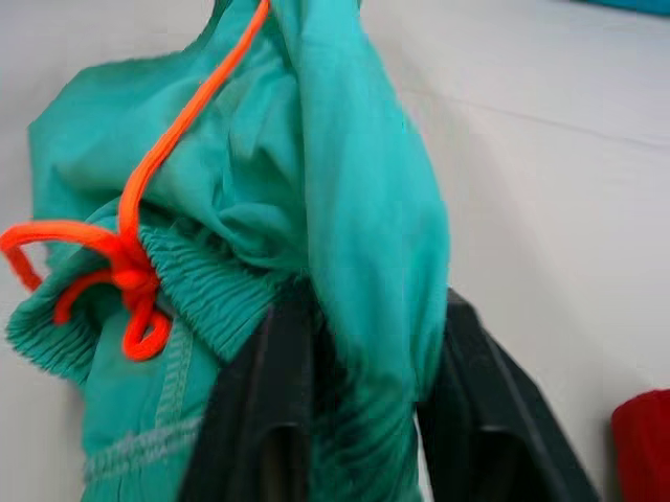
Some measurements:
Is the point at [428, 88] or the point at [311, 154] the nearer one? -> point at [311, 154]
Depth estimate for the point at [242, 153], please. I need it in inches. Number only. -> 4.2
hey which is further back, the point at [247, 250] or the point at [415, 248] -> point at [247, 250]
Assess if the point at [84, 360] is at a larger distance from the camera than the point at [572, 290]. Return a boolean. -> False
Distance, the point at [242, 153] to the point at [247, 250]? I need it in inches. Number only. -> 1.0
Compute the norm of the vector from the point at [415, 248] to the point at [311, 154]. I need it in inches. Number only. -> 1.0
